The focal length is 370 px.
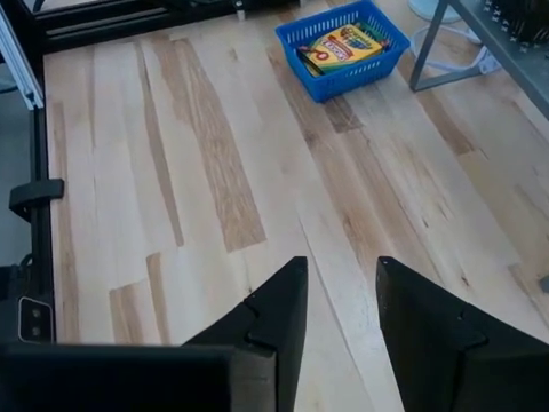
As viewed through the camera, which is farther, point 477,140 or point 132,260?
point 477,140

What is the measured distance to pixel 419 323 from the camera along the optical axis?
70 millimetres

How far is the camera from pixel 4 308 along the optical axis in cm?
35.5

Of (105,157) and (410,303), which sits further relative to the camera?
(105,157)

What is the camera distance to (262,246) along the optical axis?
0.424 meters

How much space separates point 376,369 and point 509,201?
260 millimetres

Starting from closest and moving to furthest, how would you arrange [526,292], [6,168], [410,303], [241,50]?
1. [410,303]
2. [526,292]
3. [241,50]
4. [6,168]

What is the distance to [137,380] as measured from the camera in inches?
1.41

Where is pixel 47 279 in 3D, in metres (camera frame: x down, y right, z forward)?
(0.080, -0.245, 0.423)

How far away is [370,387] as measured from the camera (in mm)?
347

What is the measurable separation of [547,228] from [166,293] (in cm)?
44.1

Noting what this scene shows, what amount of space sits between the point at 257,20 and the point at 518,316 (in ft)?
1.850

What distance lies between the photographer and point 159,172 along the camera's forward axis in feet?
1.579

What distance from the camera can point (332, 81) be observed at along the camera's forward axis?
18.93 inches

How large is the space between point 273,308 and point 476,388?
0.036m

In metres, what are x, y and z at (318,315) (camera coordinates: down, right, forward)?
(0.114, 0.046, 0.383)

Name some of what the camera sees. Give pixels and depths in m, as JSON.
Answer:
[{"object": "blue bin", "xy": [342, 50], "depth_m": 0.506}]

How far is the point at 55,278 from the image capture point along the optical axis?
0.424 metres
